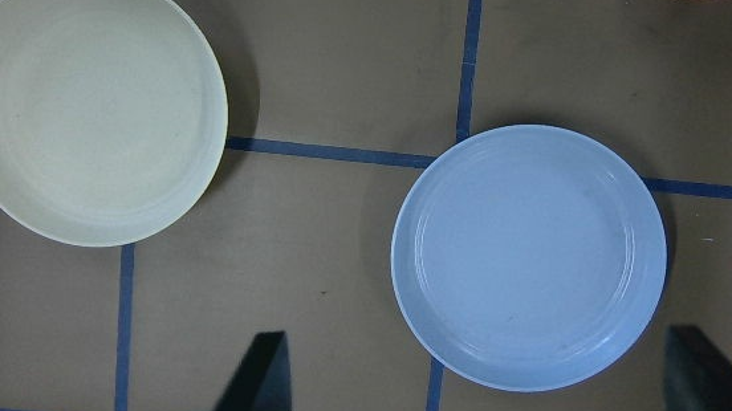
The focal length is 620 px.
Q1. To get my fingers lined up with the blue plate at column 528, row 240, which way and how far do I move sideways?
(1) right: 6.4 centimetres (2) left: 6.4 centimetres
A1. 1

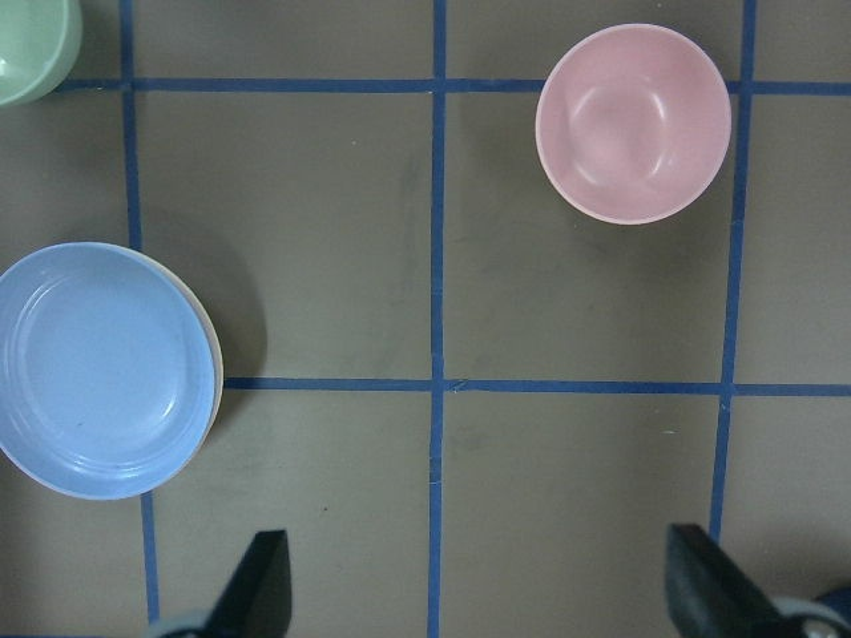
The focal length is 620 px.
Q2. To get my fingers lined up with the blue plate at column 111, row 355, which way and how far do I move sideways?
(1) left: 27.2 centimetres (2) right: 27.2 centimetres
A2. 1

